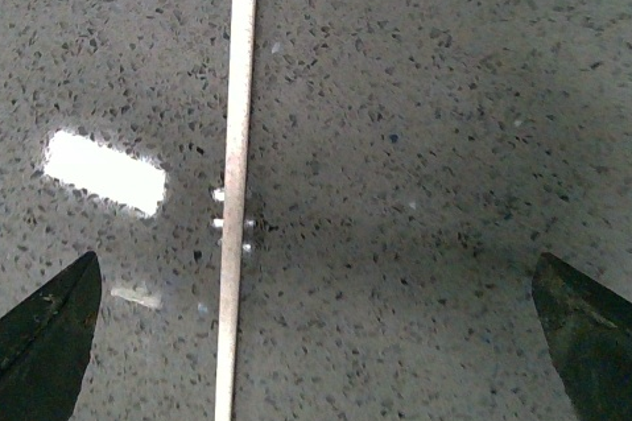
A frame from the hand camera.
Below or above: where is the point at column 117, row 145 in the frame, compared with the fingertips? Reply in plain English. In the frame, the point at column 117, row 145 is above the fingertips.
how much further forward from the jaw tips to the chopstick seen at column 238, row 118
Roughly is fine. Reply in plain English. Depth-wise, along the approach, the chopstick seen at column 238, row 118 lies in front of the fingers by 0.06 m.
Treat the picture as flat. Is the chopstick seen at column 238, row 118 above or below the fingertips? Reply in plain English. The chopstick seen at column 238, row 118 appears above the fingertips in the picture.
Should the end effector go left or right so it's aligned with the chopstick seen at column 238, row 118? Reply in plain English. Compared with the jaws, the chopstick seen at column 238, row 118 is off to the left.
